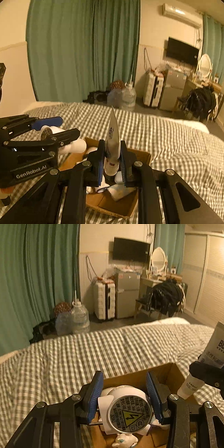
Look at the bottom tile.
Determine the additional camera distance of the suitcase at (104, 300) over the grey checked cover at (69, 358).
A) 1.33 meters
B) 2.21 meters
A) 1.33 meters

What's the camera's distance to the small white figurine at (123, 441)?
A) 0.29 meters
B) 0.17 meters
B) 0.17 meters

What's the range from the camera to the white hair dryer at (127, 412)?
A) 0.02 meters
B) 0.07 meters
C) 0.04 meters
D) 0.01 meters
B) 0.07 meters

What distance separates pixel (88, 254) from the camera?
A) 1.62 meters
B) 1.09 meters
C) 2.41 meters
A) 1.62 meters

